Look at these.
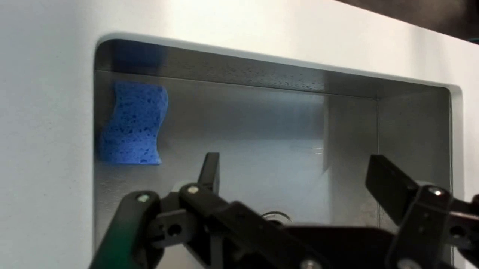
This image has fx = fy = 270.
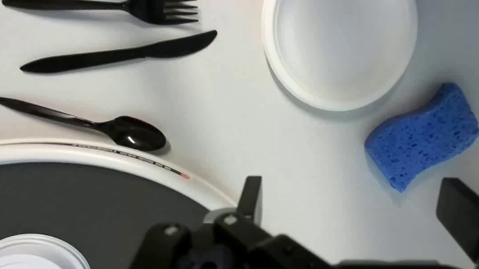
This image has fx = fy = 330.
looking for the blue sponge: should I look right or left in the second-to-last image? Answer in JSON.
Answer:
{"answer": "left"}
